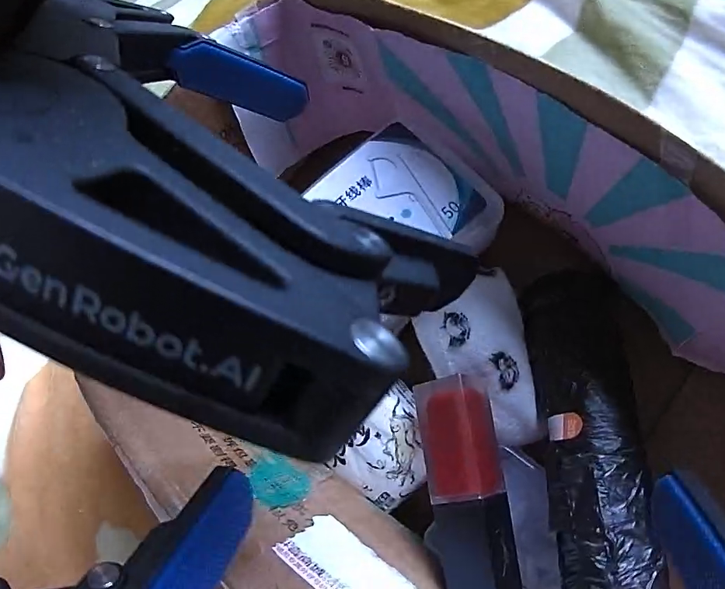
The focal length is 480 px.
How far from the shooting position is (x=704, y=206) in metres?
0.101

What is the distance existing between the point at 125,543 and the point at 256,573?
15.1 cm

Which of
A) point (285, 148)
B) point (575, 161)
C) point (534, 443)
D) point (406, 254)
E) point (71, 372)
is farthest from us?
point (71, 372)

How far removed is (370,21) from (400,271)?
122mm

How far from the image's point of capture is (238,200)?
0.217ft

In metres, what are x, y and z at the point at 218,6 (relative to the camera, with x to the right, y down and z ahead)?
(-0.137, -0.253, 0.353)

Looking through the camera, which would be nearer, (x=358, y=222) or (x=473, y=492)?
(x=358, y=222)

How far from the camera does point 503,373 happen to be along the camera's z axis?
0.165 metres

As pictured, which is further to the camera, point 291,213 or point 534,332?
point 534,332

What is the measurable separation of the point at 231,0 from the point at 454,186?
0.333 meters

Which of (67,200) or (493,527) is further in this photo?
(493,527)

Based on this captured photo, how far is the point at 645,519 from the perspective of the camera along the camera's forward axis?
0.400ft

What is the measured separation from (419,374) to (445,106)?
10.9cm

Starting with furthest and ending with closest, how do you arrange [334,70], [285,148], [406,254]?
[285,148] → [334,70] → [406,254]

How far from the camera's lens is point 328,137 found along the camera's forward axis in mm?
244

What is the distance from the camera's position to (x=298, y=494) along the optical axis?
0.164m

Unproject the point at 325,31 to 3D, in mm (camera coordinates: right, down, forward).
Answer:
(-21, -117, 190)

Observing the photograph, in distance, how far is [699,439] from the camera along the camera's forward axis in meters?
0.151

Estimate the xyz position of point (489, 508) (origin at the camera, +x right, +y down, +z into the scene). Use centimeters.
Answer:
(4.1, 7.2, 14.4)

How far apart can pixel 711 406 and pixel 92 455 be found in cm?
31.9

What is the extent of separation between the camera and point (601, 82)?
0.248 m

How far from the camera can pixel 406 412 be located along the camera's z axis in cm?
17.9

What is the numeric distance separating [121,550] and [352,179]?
0.227m
